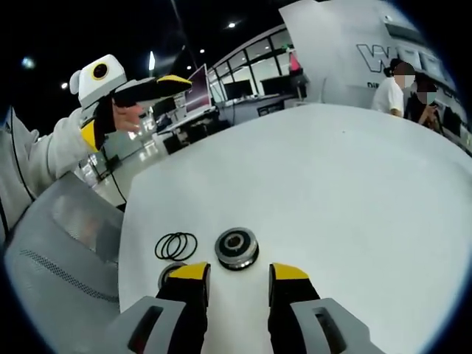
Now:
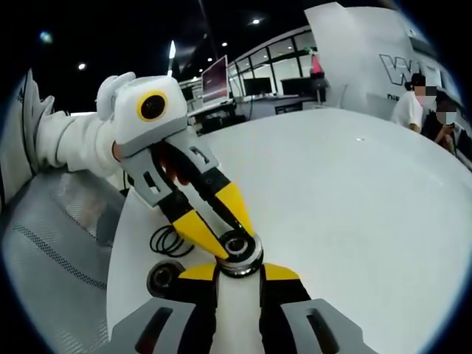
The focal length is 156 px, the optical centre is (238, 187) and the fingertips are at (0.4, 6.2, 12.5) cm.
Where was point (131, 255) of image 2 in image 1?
[138, 264]
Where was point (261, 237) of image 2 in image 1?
[254, 233]
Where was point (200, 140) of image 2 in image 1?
[187, 150]
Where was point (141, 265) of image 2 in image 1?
[149, 273]
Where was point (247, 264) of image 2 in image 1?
[244, 257]
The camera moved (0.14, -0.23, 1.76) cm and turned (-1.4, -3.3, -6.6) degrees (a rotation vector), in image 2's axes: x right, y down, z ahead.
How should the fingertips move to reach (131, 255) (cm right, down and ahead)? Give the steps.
In image 1: (138, 264)
Lens distortion: large, but it mostly cancels out here
With the camera's turn undone = (138, 264) rotated by (1.4, 3.3, 6.6) degrees = (144, 246)
Shift in x = 144 - 131 = 13 px
Pixels from centre = 144 - 238 = -94 px
Depth = (focal length · move right - pixels from centre · move ahead) / shift = (156 · 0.14 - (-94) · 1.76) / 13 = (21.84 - (-165.44)) / 13 = 187.28 / 13 = 14.4 cm
Right of the camera ≈ -13.0 cm
Down from the camera ≈ 8.3 cm
Offset = (right, down, depth) - fingertips = (-13.0, 8.3, 14.4) - (0.4, 6.2, 12.5) = (-13.4, 2.1, 1.9) cm
Would closing now pinch that exact spot? no
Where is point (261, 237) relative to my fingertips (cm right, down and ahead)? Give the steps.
In image 1: (254, 233)
Lens distortion: small
With the camera's turn undone = (254, 233) rotated by (1.4, 3.3, 6.6) degrees = (258, 231)
Shift in y = 231 - 237 = -6 px, too small to triangulate
Depth ≈ 15.0 cm
Right of the camera ≈ 2.4 cm
Down from the camera ≈ 5.1 cm
Offset = (right, down, depth) - fingertips = (2.4, 5.1, 15.0) - (0.4, 6.2, 12.5) = (2.0, -1.1, 2.5) cm
Would closing now pinch that exact spot? no
